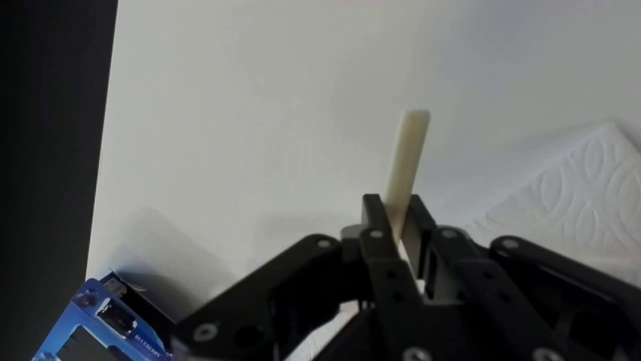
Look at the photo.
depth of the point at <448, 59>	20.3 cm
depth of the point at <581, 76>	19.2 cm
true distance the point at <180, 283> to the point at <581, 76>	30.3 cm
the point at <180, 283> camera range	29.5 cm
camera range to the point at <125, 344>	26.4 cm
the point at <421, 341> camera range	7.2 cm
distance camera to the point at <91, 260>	30.8 cm
